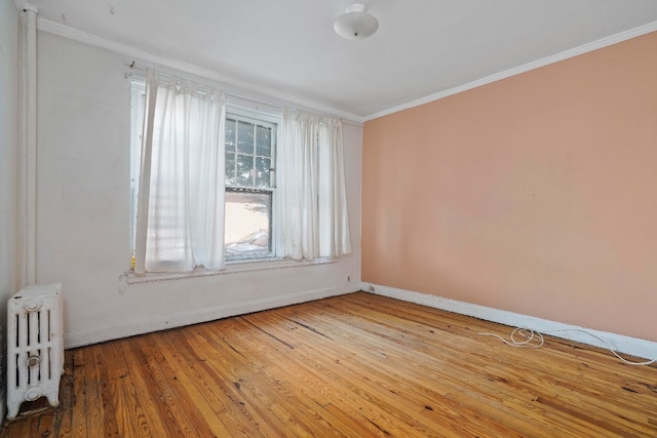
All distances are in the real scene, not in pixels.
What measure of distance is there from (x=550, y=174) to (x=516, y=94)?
0.88 metres

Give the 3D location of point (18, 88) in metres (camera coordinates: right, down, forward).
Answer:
(-2.23, -0.94, 2.30)

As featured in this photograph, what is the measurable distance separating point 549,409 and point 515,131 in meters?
2.49

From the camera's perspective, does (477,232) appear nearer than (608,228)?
No

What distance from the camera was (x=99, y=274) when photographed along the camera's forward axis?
2.71m

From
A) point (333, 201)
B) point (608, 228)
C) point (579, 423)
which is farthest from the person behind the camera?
point (333, 201)

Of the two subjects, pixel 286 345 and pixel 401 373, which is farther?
pixel 286 345

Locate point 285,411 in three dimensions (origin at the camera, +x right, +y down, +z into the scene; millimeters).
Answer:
(-238, 1079, 1779)

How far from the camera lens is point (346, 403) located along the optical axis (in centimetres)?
186

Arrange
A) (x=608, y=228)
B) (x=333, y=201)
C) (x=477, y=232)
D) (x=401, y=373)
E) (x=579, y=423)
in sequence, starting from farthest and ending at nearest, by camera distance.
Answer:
(x=333, y=201)
(x=477, y=232)
(x=608, y=228)
(x=401, y=373)
(x=579, y=423)

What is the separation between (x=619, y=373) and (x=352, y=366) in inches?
74.0

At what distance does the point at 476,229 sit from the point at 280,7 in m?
2.85

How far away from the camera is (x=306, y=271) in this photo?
4.14 meters

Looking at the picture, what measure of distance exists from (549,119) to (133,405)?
394 cm

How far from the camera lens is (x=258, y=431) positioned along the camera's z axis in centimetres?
161

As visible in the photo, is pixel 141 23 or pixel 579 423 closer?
pixel 579 423

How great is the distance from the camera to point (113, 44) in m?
2.74

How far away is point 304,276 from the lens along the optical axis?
4.12m

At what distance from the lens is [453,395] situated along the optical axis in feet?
6.43

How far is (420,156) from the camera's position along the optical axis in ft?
13.3

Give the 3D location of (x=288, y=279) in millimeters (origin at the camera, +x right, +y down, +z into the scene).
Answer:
(-492, 754, 3965)

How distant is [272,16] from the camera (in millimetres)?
2379

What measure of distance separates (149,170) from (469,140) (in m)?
3.31
